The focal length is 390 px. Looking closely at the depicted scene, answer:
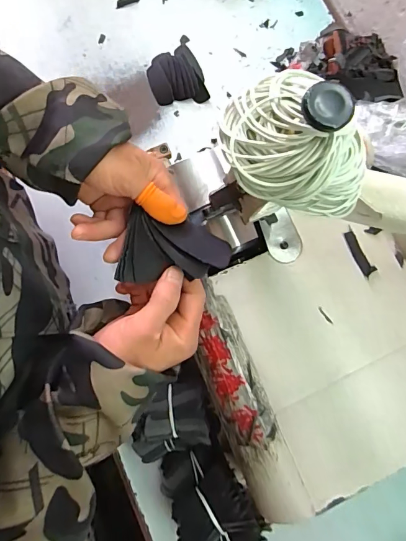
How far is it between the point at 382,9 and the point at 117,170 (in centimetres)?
45.2

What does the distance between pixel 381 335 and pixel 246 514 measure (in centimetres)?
22.5

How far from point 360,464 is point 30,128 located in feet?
1.308

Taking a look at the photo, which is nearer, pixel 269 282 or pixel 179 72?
pixel 269 282

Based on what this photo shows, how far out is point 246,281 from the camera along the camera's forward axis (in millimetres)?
390

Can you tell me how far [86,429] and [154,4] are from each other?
0.565 metres

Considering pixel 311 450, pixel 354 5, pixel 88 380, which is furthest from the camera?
pixel 354 5

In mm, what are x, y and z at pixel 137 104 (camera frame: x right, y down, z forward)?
(-94, -242, 527)

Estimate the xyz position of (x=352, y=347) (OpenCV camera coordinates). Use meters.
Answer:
(0.139, 0.065, 0.393)

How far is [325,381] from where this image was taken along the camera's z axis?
1.284 ft

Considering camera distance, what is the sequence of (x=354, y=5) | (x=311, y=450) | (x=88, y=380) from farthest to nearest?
(x=354, y=5) → (x=311, y=450) → (x=88, y=380)

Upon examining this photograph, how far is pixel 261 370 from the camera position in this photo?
387 mm

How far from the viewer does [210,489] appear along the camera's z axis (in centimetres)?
45.7

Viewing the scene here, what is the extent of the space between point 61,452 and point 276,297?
218 millimetres

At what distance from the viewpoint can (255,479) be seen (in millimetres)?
395

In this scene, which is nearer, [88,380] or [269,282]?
[88,380]

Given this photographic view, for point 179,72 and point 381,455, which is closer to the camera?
point 381,455

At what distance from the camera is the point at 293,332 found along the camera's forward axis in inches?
15.41

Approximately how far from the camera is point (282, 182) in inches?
7.77

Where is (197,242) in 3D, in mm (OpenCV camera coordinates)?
(-5, -27, 316)

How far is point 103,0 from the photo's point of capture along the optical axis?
52.6 cm

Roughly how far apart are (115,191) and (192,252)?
77 mm

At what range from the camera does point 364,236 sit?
1.300 ft
